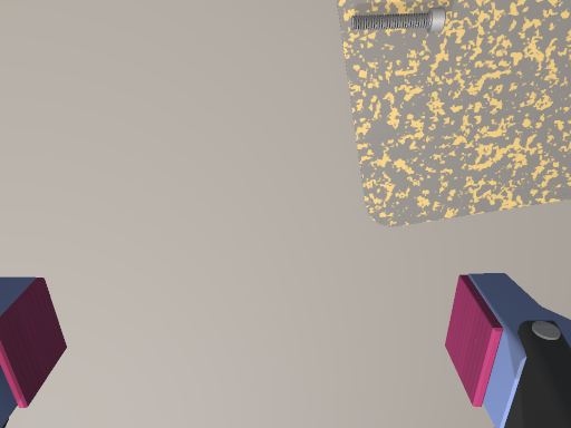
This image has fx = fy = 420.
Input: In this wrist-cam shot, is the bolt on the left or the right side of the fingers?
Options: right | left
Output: right
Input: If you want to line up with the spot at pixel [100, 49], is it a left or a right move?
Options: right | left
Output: left
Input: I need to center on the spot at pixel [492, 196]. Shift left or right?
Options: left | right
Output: right
